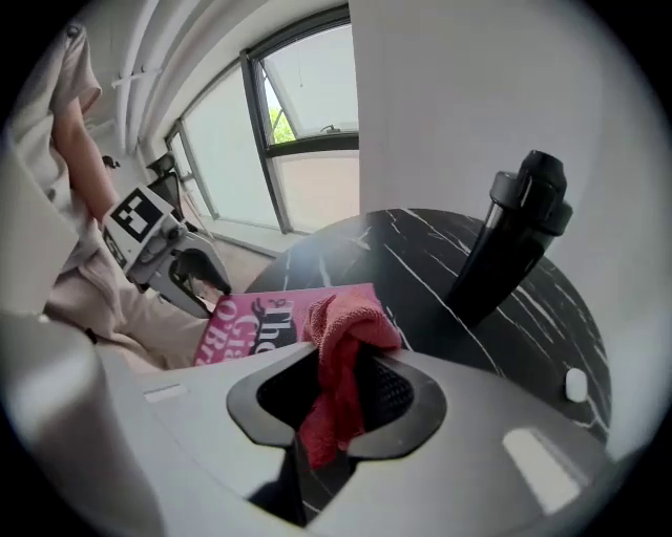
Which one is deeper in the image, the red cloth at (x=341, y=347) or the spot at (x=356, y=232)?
Of the two, the spot at (x=356, y=232) and the red cloth at (x=341, y=347), the farther is the spot at (x=356, y=232).

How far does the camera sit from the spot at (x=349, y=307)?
The distance between the lens and the spot at (x=349, y=307) is 93 millimetres.

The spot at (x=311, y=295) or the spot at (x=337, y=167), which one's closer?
The spot at (x=337, y=167) and the spot at (x=311, y=295) differ in depth, and the closer of them is the spot at (x=311, y=295).

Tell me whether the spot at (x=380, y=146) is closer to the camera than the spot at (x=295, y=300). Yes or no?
no

